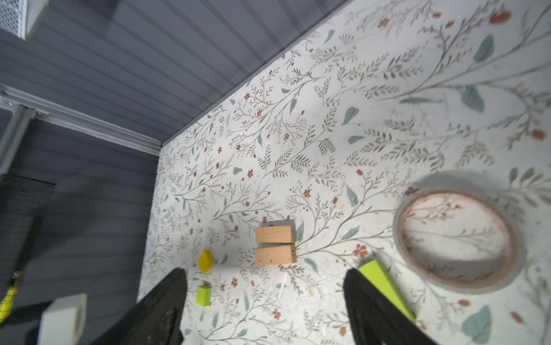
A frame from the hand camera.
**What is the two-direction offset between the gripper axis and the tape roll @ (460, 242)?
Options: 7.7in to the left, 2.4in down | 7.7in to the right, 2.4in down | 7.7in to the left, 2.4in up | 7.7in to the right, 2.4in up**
7.7in to the right, 2.4in down

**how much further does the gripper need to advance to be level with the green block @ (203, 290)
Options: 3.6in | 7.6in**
7.6in

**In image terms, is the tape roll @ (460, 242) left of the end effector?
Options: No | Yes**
No

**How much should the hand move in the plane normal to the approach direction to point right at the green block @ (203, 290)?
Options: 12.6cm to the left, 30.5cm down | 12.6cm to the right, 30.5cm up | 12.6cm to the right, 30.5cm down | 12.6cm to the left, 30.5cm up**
12.6cm to the left, 30.5cm down

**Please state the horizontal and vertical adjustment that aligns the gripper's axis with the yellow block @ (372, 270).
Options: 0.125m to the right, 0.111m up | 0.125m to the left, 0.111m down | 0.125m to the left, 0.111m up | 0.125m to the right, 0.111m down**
0.125m to the right, 0.111m down

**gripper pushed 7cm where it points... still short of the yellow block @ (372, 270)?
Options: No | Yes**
Yes

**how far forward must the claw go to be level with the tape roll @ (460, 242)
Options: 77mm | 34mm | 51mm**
77mm

